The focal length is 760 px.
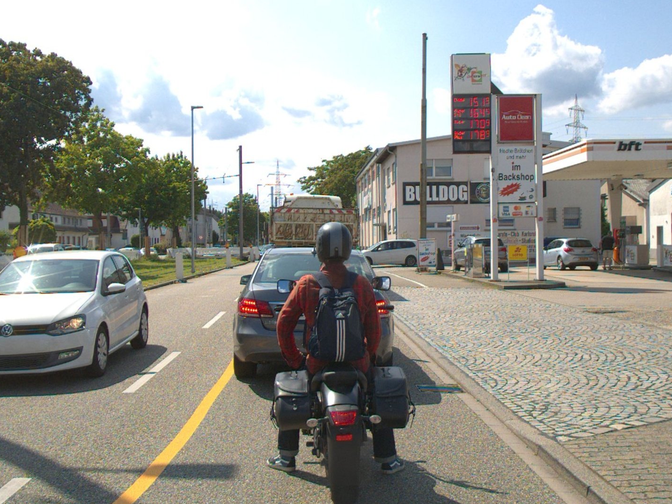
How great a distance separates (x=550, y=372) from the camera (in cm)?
884

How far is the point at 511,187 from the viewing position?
25.8 metres

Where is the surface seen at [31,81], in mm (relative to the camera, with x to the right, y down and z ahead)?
(-15399, -8230, 38363)

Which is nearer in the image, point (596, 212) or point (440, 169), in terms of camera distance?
point (440, 169)

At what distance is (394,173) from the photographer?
52.8m

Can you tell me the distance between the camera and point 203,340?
12.1 meters

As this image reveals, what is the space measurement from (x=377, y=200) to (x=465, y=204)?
47.6ft

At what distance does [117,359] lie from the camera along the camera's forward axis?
9635 millimetres

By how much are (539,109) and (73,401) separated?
69.8 feet

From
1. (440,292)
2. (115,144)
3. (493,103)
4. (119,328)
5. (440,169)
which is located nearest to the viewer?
(119,328)

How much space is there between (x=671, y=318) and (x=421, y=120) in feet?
78.7

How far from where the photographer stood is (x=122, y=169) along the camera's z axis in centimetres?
5843

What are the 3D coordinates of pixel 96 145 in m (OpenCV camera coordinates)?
(-18.27, -7.72, 57.95)

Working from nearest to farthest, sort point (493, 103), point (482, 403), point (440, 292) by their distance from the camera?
point (482, 403), point (440, 292), point (493, 103)

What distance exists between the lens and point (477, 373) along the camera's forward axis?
355 inches

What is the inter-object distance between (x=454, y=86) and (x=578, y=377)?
1844cm

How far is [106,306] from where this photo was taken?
30.8ft

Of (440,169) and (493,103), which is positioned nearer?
(493,103)

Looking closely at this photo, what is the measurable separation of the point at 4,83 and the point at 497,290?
95.9 ft

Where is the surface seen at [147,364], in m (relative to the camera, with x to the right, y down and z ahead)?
(-2.46, 1.39, 9.90)

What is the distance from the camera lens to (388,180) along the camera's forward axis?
184 ft

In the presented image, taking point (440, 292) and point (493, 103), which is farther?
point (493, 103)

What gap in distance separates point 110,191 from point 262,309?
5770 cm
